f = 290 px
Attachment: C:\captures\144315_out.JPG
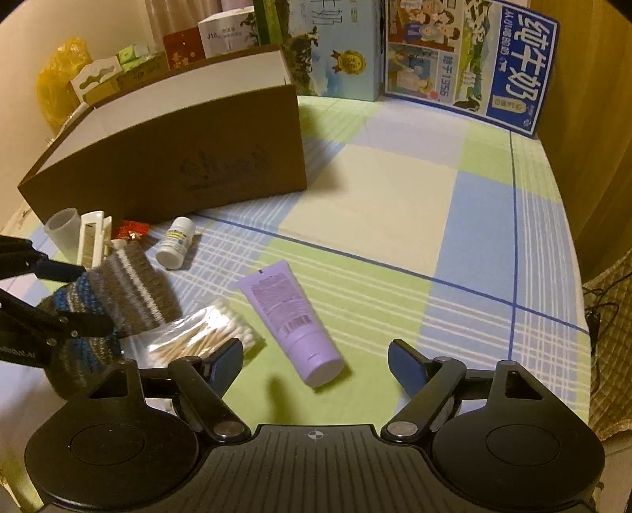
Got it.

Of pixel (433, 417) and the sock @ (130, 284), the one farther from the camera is the sock @ (130, 284).
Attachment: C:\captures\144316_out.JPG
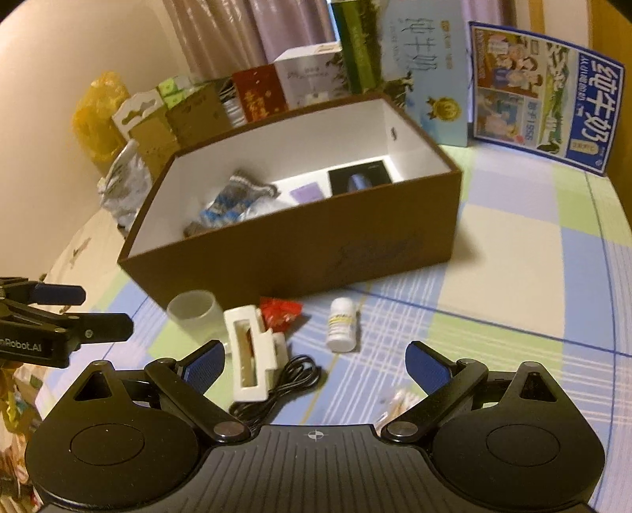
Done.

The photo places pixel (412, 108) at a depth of 425 mm.
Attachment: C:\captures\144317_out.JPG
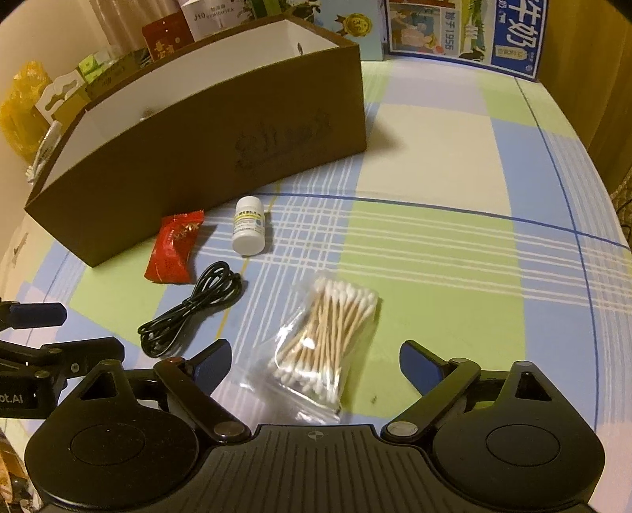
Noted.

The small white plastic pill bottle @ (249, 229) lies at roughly 226 mm from the camera.
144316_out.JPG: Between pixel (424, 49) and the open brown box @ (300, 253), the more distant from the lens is pixel (424, 49).
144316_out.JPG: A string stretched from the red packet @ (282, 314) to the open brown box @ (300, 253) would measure 65 mm.
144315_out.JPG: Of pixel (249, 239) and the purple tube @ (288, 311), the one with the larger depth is pixel (249, 239).
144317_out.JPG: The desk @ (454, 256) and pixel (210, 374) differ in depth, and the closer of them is pixel (210, 374).
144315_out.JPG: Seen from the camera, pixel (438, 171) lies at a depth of 310 mm.
